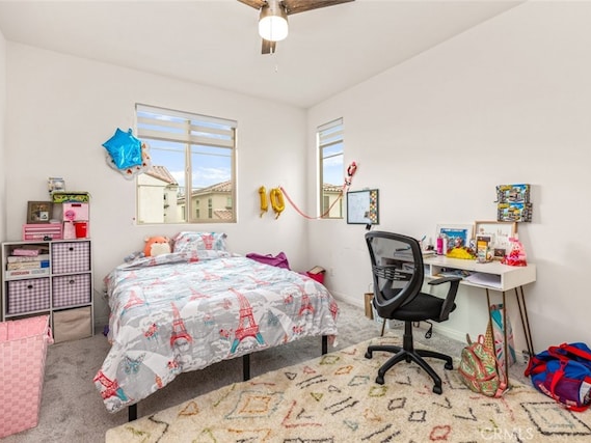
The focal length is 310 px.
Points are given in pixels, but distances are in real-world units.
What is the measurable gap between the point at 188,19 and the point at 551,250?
11.1 feet

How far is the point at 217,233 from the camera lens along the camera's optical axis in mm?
3895

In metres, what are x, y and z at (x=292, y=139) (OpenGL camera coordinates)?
(-0.04, 1.23, -4.70)

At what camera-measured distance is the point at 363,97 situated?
3825 mm

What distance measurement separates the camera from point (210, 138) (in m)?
4.12

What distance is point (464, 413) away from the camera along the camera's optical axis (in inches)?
69.5

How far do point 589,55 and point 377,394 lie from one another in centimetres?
267

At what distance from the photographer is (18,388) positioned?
171 cm

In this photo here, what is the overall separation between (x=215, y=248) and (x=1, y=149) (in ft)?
6.93

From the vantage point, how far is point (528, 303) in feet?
7.90

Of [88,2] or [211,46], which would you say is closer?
[88,2]

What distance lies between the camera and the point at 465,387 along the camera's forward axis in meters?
2.02

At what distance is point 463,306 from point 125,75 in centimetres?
422

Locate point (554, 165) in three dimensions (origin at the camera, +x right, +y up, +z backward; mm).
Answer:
(1899, 412, -2251)

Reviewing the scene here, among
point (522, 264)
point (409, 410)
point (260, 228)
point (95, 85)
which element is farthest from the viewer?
point (260, 228)

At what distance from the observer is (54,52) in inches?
125

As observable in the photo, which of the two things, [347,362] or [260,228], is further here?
[260,228]

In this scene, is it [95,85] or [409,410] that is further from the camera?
[95,85]

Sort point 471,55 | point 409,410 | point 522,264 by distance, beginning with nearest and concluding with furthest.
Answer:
point 409,410
point 522,264
point 471,55

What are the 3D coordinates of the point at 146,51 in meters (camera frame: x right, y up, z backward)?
(-1.47, 1.69, -3.14)

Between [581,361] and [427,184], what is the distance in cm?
180

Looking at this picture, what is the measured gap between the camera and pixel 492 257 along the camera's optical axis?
248 centimetres

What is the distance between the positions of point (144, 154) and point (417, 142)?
3.00m
